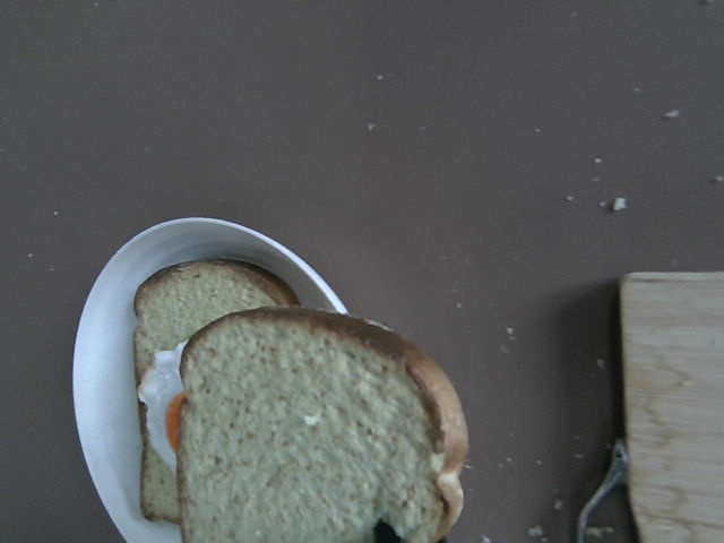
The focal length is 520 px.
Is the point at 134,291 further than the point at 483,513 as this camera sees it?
Yes

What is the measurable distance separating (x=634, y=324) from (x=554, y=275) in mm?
34

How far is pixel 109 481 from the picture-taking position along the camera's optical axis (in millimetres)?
323

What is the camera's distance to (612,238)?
20.6 cm

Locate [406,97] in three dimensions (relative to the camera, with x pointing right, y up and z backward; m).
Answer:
(0.020, 0.078, -0.236)

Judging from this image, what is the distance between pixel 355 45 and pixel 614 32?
0.365 feet

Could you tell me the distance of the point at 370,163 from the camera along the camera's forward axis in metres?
0.246

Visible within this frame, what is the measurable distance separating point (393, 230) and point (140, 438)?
20.6 centimetres

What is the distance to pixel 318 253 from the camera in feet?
0.865

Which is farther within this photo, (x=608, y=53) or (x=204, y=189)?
(x=204, y=189)

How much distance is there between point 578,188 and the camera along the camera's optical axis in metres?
0.209

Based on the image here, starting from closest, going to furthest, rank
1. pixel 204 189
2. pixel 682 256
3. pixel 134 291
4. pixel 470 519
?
pixel 682 256 < pixel 470 519 < pixel 204 189 < pixel 134 291

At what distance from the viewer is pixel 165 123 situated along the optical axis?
12.04 inches

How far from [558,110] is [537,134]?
0.012 m

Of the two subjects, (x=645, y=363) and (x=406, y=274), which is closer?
(x=645, y=363)

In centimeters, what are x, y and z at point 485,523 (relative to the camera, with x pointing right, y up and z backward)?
(5.5, -11.5, -23.6)

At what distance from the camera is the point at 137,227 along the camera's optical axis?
321 mm

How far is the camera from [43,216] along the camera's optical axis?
0.366 m

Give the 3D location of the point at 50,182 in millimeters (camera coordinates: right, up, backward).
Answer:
(-216, 60, -361)

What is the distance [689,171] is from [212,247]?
0.223m

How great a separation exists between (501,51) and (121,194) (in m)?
0.239

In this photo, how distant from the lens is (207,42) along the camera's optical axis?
0.946 ft

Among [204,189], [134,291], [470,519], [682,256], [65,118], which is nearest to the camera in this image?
[682,256]
